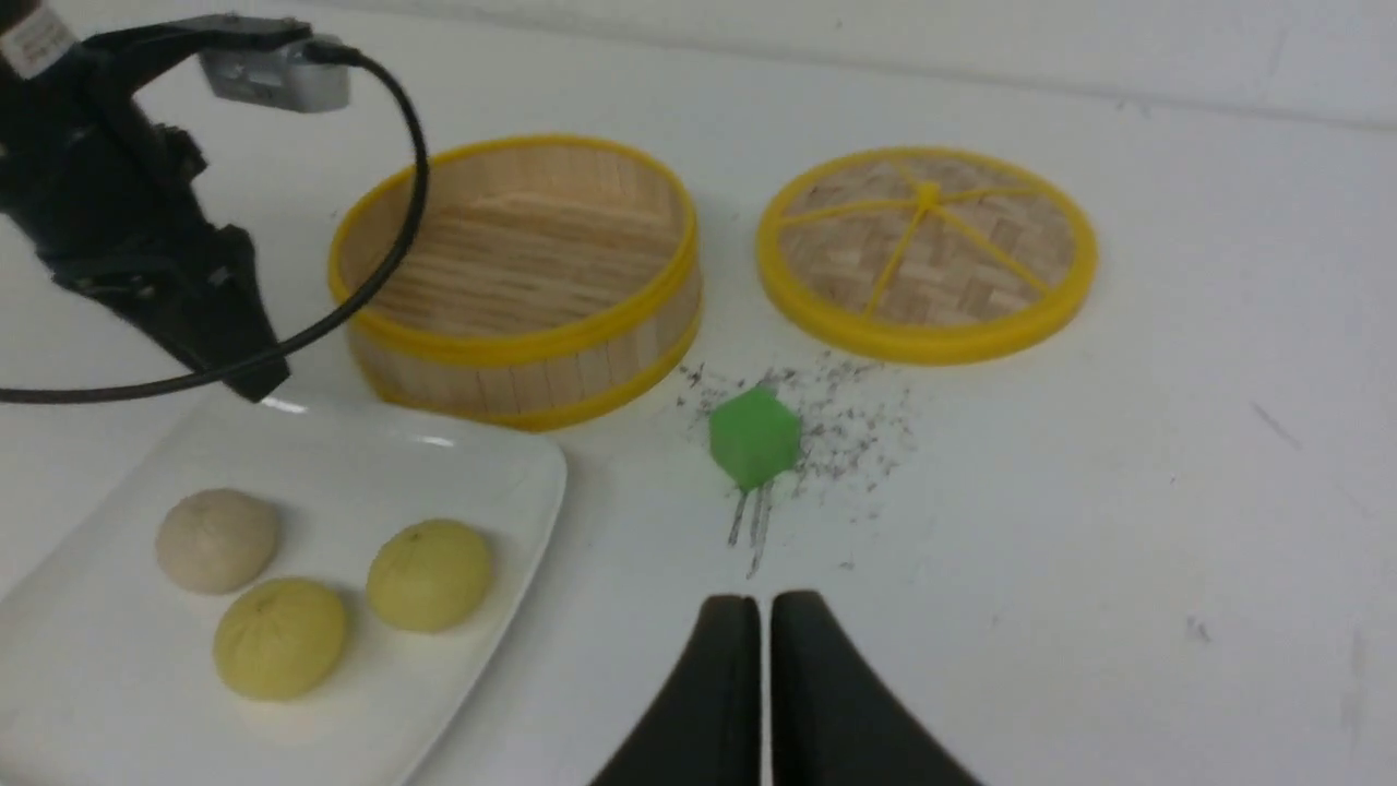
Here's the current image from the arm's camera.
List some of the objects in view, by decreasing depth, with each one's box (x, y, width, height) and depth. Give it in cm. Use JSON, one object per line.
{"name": "bamboo steamer lid", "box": [757, 147, 340, 218], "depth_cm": 62.4}
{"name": "bamboo steamer basket", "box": [329, 135, 373, 295], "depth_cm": 62.0}
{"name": "green block", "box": [709, 386, 92, 106], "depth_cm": 51.0}
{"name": "beige dumpling", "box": [156, 489, 123, 106], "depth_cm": 47.2}
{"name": "white tray", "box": [0, 393, 566, 393], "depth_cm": 45.7}
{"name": "yellow dumpling", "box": [367, 519, 126, 113], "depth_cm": 44.6}
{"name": "yellow dumpling", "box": [213, 579, 135, 122], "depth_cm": 42.7}

